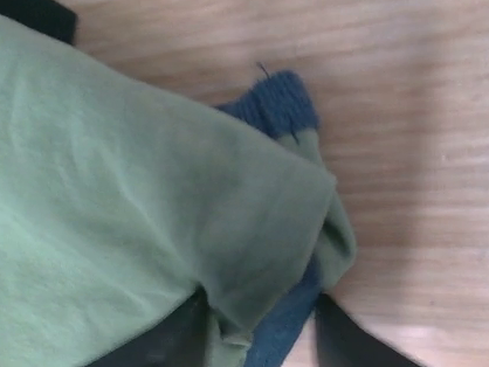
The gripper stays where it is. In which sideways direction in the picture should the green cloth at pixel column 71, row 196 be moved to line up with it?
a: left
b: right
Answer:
b
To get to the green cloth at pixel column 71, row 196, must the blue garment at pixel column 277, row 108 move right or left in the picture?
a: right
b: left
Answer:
b
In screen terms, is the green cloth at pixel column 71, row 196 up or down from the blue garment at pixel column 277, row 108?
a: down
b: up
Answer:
a
